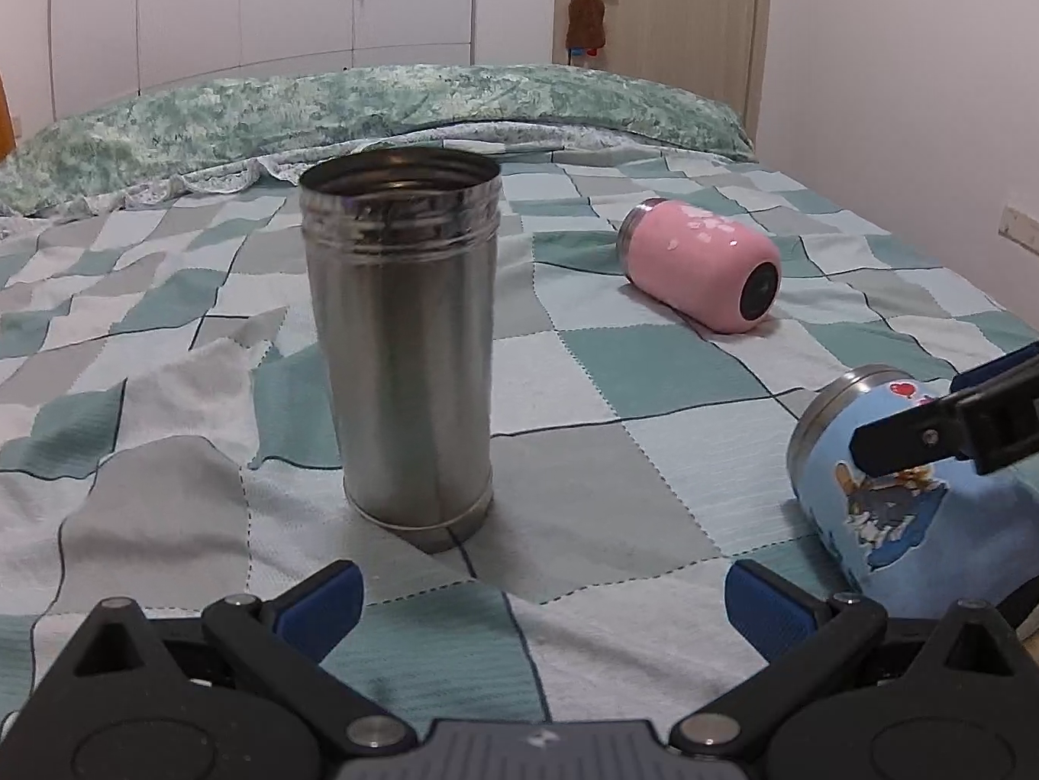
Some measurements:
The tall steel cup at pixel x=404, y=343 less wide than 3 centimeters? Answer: no
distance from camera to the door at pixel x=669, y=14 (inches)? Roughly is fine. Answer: 71 inches
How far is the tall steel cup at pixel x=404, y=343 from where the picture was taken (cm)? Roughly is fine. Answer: 17 centimeters
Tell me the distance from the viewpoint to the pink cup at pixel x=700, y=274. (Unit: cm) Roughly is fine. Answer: 38 centimeters
